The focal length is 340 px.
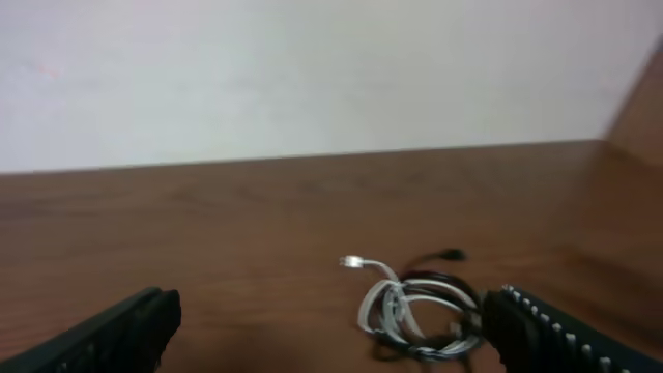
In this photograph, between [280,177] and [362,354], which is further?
[280,177]

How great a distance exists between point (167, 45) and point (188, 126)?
129 mm

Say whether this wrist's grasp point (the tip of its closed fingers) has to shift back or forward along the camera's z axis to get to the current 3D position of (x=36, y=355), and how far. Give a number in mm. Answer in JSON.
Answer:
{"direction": "back", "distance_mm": 39}

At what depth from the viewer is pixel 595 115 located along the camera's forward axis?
87.3 cm

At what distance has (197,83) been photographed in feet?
1.740

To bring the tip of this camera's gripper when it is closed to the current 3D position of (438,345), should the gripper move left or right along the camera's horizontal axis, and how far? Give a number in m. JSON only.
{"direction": "right", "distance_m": 0.112}

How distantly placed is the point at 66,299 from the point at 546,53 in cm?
91.8

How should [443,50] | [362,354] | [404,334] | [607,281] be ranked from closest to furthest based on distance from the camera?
[362,354], [404,334], [607,281], [443,50]

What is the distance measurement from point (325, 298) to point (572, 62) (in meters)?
0.776

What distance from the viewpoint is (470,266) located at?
18.16 inches

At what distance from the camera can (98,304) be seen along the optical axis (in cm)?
35.1

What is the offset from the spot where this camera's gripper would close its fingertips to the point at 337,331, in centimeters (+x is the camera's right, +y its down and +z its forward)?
(0.4, 12.0, 26.2)

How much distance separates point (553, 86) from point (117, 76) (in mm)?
878

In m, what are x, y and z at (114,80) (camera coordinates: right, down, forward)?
(-0.325, -0.158, 0.492)

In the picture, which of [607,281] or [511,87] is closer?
[607,281]

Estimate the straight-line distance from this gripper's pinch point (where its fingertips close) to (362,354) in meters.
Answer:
0.280

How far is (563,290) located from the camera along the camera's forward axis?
0.442 metres

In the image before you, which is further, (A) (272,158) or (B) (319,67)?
(A) (272,158)

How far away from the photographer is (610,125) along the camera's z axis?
0.913 metres

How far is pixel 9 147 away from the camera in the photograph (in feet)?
1.630

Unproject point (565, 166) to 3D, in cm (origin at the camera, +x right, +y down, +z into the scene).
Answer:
(53.2, -4.8, 76.9)

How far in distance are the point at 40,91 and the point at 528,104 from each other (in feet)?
3.030

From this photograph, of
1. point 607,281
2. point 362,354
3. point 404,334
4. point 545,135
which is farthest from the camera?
point 545,135

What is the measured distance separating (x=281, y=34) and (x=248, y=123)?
0.521 ft

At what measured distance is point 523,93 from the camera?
29.73 inches

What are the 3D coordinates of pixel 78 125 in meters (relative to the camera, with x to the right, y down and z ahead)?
(-0.391, -0.093, 0.509)

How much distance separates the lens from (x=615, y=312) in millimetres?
422
